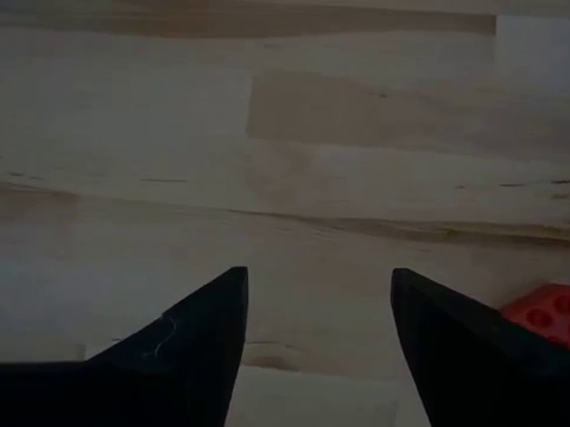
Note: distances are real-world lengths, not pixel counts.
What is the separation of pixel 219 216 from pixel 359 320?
0.350 ft

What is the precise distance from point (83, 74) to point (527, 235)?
302 millimetres

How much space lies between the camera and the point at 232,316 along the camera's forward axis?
0.283ft

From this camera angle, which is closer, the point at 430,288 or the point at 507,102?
the point at 430,288

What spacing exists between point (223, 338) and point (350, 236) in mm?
166

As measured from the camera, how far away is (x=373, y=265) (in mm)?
233

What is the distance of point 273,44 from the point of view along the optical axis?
252mm

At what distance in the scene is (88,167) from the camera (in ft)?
0.826

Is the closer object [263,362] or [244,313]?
[244,313]

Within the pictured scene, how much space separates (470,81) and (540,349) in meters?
0.221

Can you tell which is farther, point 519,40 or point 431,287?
point 519,40

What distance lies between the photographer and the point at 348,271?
23.4 centimetres

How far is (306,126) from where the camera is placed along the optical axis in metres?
0.245

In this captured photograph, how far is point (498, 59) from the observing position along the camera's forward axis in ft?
0.790

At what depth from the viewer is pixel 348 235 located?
0.236 meters

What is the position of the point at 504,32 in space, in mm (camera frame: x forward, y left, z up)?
(242, -139, 115)

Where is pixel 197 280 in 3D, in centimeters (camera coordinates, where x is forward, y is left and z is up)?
(24.0, 5.4, -4.2)

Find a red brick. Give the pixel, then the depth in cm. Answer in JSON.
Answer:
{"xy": [549, 313], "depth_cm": 20.5}
